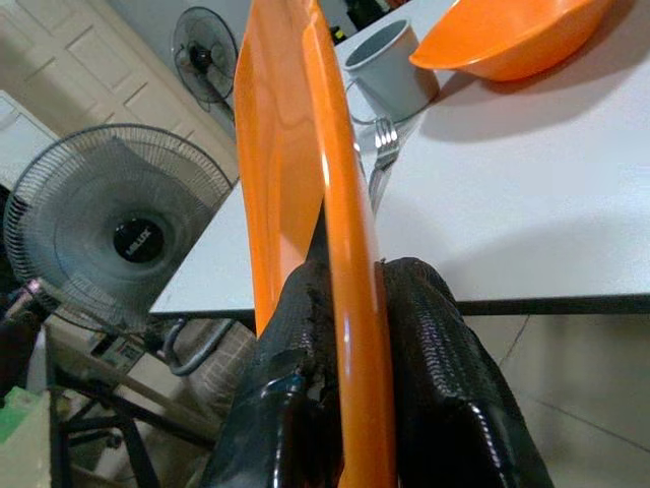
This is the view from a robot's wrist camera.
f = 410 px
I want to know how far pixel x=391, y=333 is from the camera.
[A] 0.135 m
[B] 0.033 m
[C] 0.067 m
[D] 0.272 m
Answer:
[C] 0.067 m
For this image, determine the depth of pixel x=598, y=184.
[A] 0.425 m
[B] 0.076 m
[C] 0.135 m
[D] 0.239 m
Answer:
[D] 0.239 m
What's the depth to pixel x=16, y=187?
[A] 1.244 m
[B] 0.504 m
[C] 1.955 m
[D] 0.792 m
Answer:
[D] 0.792 m
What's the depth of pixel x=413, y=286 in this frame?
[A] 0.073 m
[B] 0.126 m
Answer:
[A] 0.073 m
